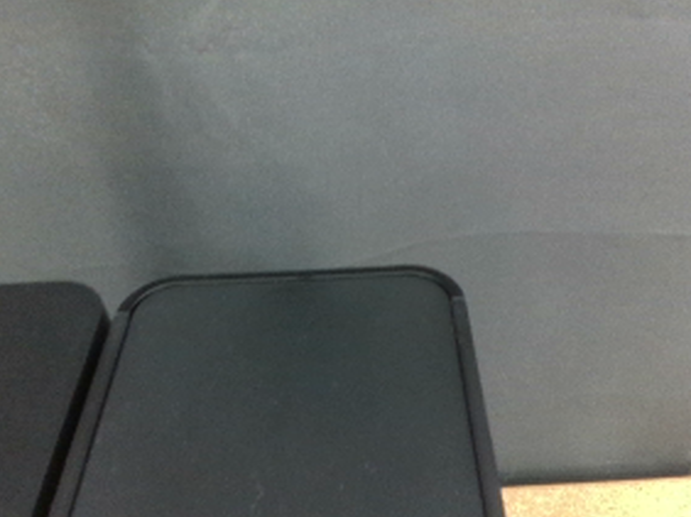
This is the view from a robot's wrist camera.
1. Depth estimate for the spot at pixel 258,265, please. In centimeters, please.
It's 43.2 cm away.
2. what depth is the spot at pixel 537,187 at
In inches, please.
16.9 in.
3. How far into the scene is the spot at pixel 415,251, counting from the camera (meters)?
Its depth is about 0.444 m.
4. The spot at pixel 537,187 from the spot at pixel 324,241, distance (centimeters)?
It comes to 12.6 cm.
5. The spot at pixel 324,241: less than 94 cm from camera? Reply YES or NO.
YES.
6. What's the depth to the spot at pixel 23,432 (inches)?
It's about 8.7 in away.
